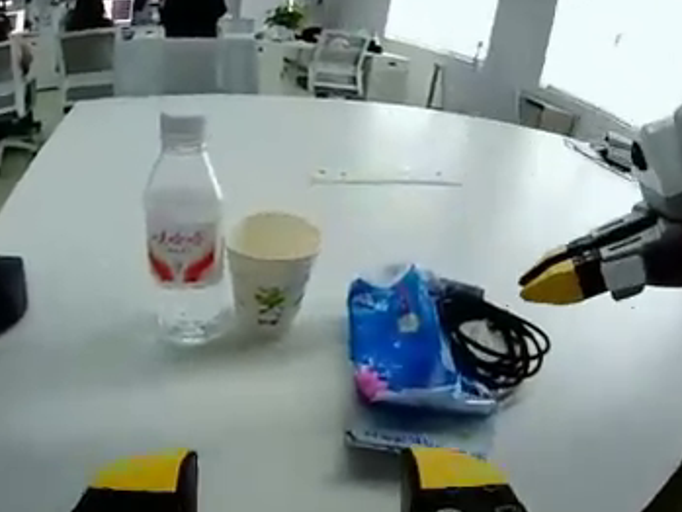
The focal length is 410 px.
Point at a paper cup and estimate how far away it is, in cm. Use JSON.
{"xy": [272, 247], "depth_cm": 32.6}
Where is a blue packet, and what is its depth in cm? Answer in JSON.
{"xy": [397, 344], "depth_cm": 30.6}
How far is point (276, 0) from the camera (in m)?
5.059
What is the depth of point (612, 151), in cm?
132.0
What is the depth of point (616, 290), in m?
0.213
